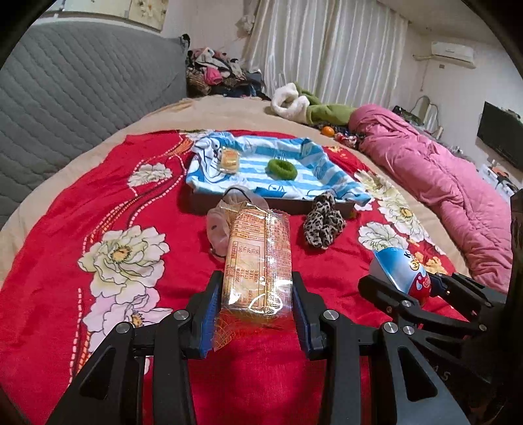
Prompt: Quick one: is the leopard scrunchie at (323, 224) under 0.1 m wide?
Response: Yes

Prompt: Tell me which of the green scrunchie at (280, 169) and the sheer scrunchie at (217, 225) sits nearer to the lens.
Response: The sheer scrunchie

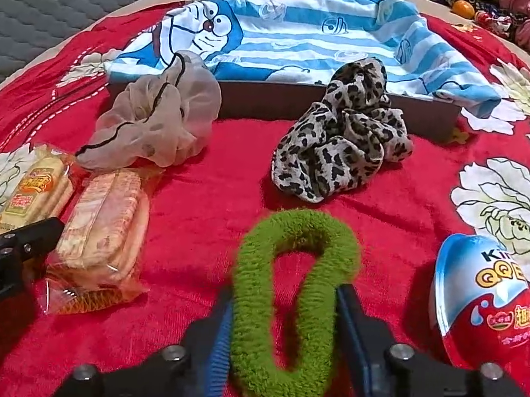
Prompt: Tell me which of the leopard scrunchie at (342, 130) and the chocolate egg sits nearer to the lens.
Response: The chocolate egg

